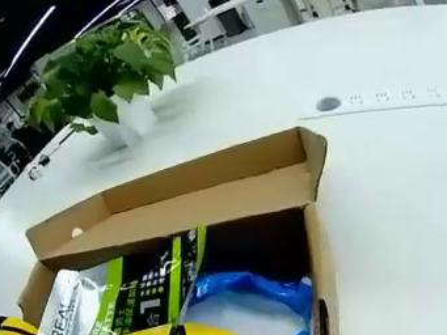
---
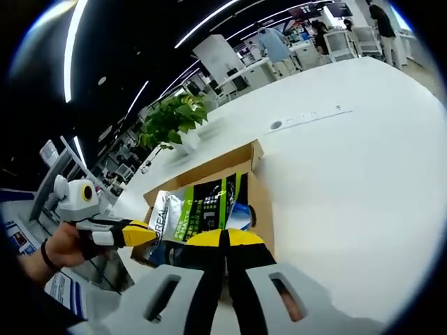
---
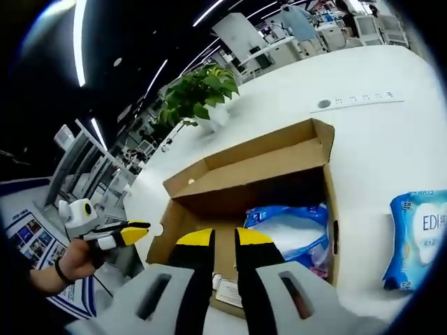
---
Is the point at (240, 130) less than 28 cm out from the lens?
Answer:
No
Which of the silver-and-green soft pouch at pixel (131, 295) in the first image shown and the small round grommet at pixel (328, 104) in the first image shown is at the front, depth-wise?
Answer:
The silver-and-green soft pouch, by the look of it.
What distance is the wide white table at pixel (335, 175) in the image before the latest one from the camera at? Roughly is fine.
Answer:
It's 21 cm away.
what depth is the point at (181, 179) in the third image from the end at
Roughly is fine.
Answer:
35 cm, roughly.
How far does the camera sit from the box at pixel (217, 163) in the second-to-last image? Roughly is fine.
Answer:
The box at pixel (217, 163) in the second-to-last image sits about 41 cm away.
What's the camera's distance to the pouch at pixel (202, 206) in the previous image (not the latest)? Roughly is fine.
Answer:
About 17 cm from the camera.
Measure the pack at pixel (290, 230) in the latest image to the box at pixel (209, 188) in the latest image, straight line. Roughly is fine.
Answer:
roughly 14 cm
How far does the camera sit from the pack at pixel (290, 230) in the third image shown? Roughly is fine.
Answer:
Approximately 14 cm.
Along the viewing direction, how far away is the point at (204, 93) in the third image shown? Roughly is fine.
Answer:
51 cm.
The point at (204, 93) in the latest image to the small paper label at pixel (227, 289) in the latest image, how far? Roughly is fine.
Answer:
approx 58 cm
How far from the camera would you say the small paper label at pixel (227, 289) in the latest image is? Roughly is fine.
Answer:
Approximately 15 cm.
